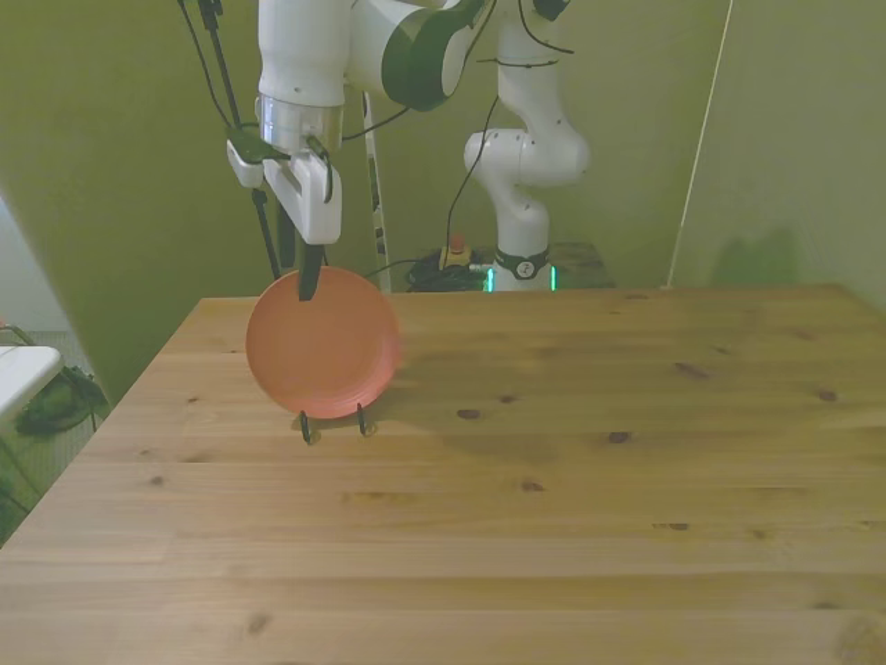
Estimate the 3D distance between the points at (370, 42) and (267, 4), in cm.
10.3
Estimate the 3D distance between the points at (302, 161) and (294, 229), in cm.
15.9
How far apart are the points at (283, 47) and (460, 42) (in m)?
0.181
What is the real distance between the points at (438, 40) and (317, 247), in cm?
24.5
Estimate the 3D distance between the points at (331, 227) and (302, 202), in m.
0.038
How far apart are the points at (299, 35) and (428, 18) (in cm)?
12.7
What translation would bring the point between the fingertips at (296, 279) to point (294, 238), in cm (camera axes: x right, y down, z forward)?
-0.6, -5.3, 1.1
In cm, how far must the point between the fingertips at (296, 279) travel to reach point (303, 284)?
5.6
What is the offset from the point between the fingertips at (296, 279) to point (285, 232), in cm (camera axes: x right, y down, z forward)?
-1.4, -6.0, 0.0
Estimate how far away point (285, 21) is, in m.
0.489
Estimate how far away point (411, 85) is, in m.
0.549
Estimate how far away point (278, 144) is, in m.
0.551
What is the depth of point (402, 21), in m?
0.535
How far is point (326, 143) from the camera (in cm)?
56.1
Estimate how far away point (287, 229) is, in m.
0.681
